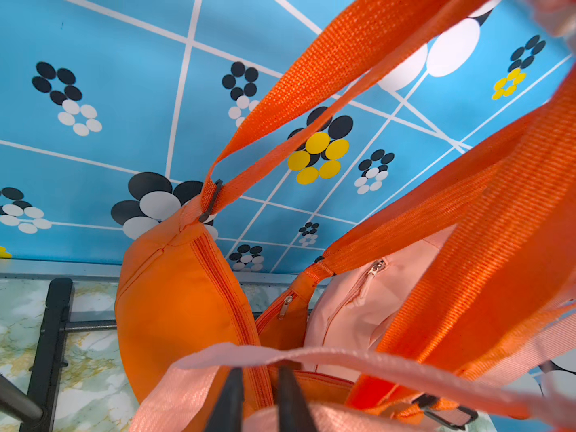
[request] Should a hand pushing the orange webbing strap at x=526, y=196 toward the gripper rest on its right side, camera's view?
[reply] yes
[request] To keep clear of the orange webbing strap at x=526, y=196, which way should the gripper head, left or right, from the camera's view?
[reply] left
